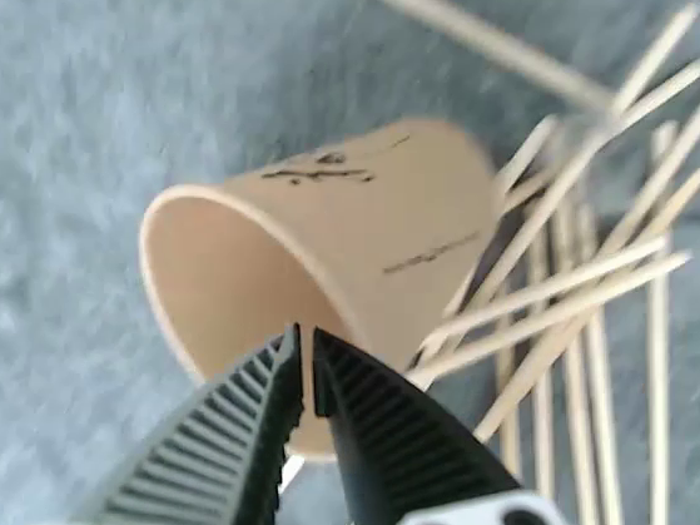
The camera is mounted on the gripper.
Query: Estimate depth: point <532, 135>. (Unit: cm) Digits only.
Result: 19.9
Query: How far does point <216, 34> sit from point <113, 243>? (Unit: cm) Digits only.
Result: 8.5
Query: What's the distance from my viewpoint to point <679, 442>? (Unit: cm) Digits only.
Result: 22.0
Query: Looking at this photo, is point <198, 509> farther from the camera than point <535, 169>?
Result: no
Query: Where along the depth axis is point <113, 243>, counting from the camera? (Unit: cm) Digits only.
Result: 21.5
Query: How far is point <95, 251> from me, looking through this camera? (Unit: cm) Digits only.
Result: 21.6
Query: distance from camera to point <216, 34>? (Unit: cm) Digits only.
Result: 19.8
